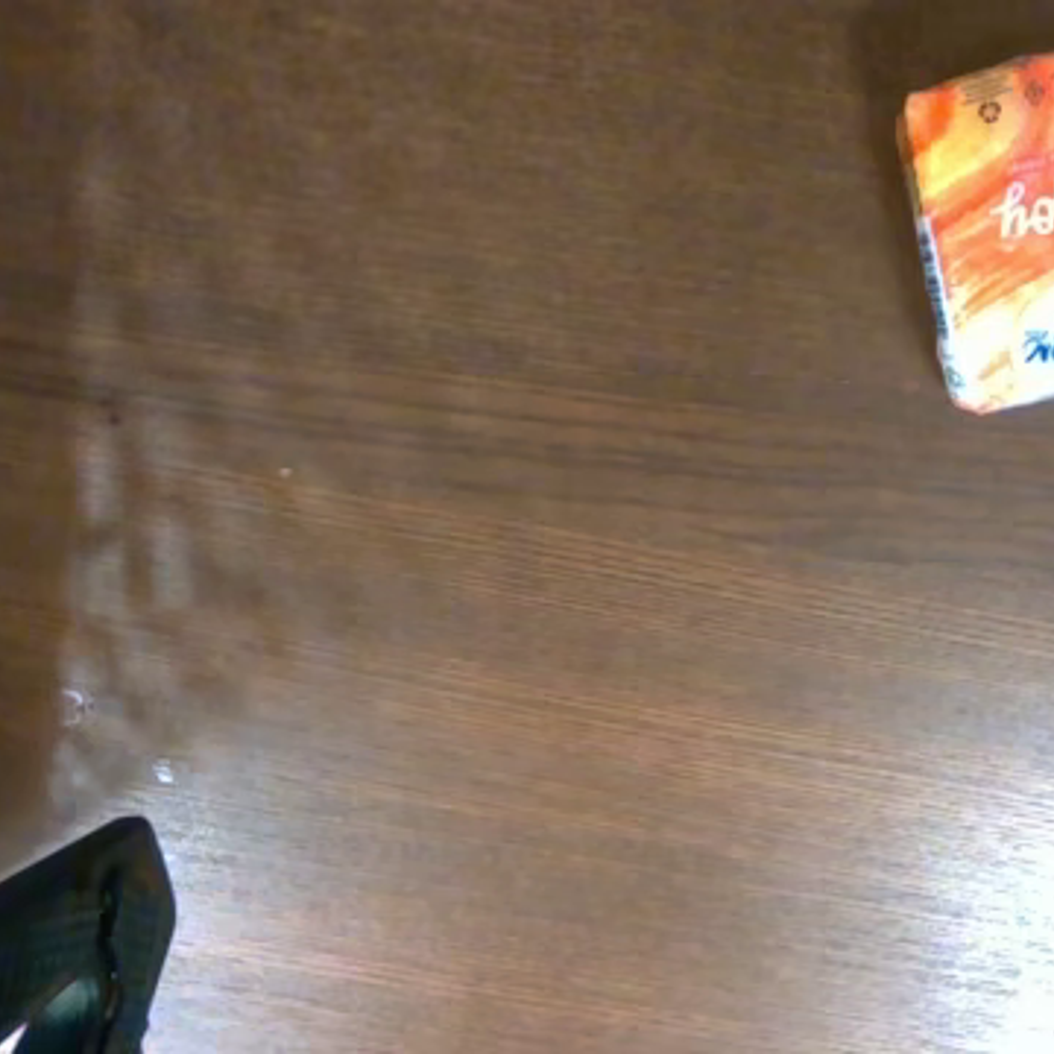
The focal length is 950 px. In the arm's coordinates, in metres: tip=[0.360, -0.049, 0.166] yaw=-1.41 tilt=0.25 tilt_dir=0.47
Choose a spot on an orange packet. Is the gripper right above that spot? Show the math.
Orange packet: at (1049, 218)
Going straight down, the gripper lands at: (688, 514)
Error right in the image ≈ 0.081 m
Error up in the image ≈ 0.077 m
Image right, in the arm's axes = (cos(yaw), sin(yaw)) = (cos(-1.41), sin(-1.41)) = (0.160, -0.987)
Image up, in the arm's axes = (-sin(yaw), cos(yaw)) = (0.987, 0.160)
Move = error right * image right + error up * image up = 0.081 * (0.160, -0.987) + 0.077 * (0.987, 0.160) = (0.089, -0.068) m
New position = tip + move = (0.360, -0.049) + (0.089, -0.068) = (0.449, -0.117) m
Distance to move = sqrt(0.089^2 + (-0.068)^2) = 0.112 m
Lined up (within 0.02 m)? 0.112 >= 0.02, so no
